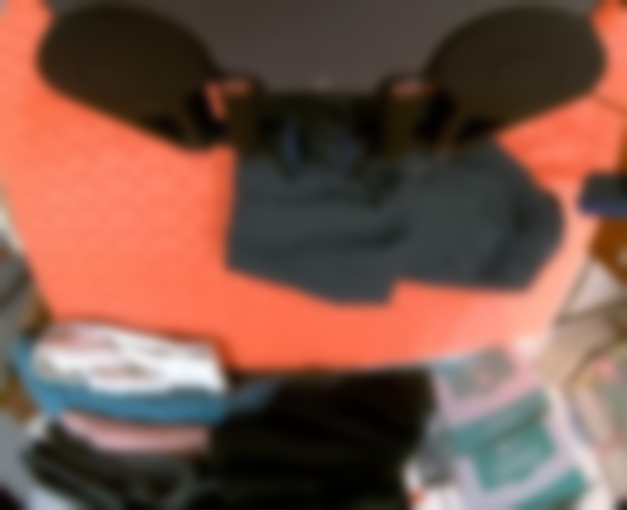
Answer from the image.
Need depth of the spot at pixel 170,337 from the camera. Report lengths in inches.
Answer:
Around 11.7 in.
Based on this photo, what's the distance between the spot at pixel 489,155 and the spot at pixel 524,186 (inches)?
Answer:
Around 2.1 in.
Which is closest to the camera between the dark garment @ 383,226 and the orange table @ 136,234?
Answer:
The dark garment.
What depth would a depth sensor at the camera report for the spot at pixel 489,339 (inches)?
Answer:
Around 15.1 in.
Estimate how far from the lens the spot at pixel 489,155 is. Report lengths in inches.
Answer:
Around 7.5 in.
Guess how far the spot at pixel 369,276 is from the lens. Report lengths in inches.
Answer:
Around 8.5 in.
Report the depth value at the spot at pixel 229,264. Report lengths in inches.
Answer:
Around 8.1 in.
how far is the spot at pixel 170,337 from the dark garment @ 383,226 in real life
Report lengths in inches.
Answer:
Around 10.6 in.
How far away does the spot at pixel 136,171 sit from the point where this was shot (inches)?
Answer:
Around 8.3 in.
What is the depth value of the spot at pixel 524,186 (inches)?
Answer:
Around 8.1 in.
